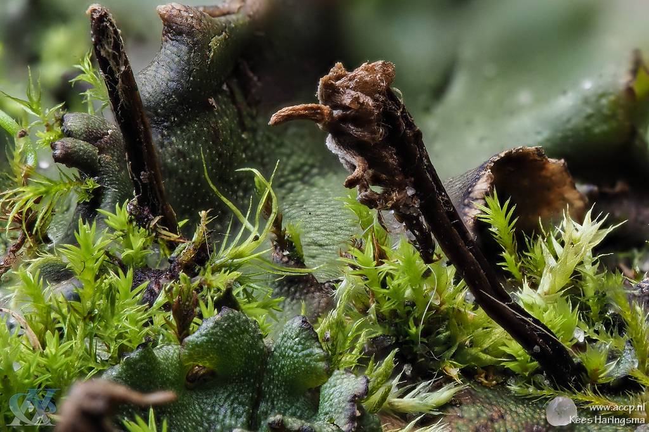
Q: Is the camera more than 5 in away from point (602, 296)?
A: no
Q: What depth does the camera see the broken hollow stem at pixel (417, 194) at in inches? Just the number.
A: 1.9
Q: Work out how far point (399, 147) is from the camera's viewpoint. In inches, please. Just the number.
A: 1.8
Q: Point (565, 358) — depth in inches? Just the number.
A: 2.1
